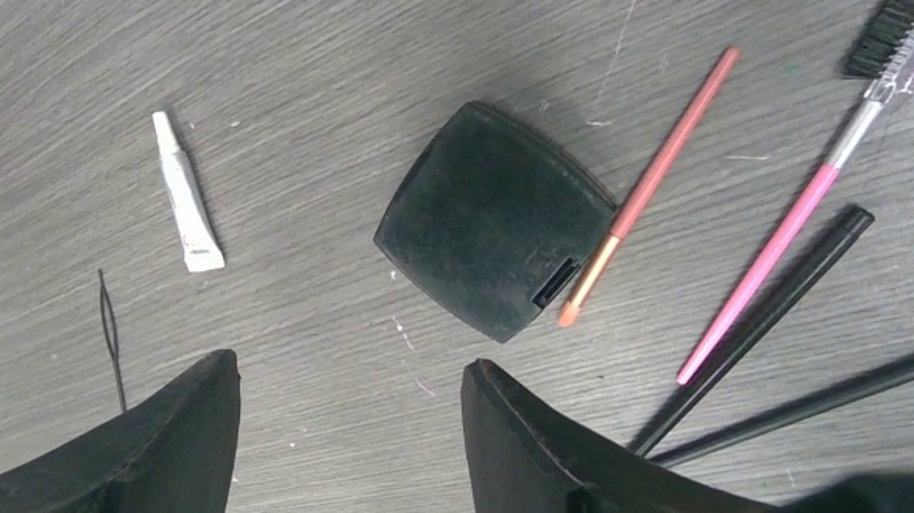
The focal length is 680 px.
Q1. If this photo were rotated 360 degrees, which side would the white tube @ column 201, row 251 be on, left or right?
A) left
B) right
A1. A) left

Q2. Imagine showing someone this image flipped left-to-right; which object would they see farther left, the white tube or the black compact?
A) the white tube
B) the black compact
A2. B) the black compact

